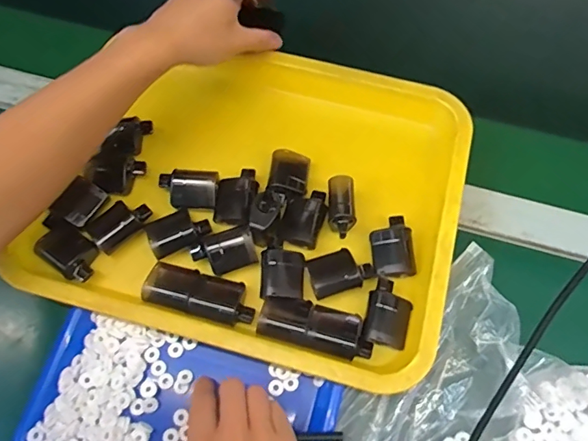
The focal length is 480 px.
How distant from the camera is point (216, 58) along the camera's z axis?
0.446 m

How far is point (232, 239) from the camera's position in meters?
0.431

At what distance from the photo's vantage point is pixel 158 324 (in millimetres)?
394

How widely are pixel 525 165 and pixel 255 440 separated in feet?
1.521

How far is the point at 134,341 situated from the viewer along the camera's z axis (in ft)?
1.409

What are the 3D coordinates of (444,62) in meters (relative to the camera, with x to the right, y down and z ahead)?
(0.213, -0.224, 0.680)

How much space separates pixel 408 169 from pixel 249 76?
18.7 centimetres

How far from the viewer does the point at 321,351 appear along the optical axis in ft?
1.295

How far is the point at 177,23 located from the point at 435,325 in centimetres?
33.7

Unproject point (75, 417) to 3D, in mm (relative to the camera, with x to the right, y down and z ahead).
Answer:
(-186, 167, 406)

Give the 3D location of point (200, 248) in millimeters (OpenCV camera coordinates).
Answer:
(-85, 25, 434)

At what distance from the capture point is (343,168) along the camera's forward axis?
47.6cm

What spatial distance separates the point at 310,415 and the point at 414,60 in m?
0.501

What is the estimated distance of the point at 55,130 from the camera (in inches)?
13.95

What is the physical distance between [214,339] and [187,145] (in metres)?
0.206

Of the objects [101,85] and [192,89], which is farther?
[192,89]

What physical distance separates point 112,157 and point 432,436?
0.395 metres

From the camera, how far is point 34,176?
0.349 metres

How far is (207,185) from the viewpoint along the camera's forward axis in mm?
448

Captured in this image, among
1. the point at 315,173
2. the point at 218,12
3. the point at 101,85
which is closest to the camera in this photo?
the point at 101,85

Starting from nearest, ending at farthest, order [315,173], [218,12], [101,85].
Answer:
[101,85] → [218,12] → [315,173]

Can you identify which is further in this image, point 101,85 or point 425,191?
point 425,191
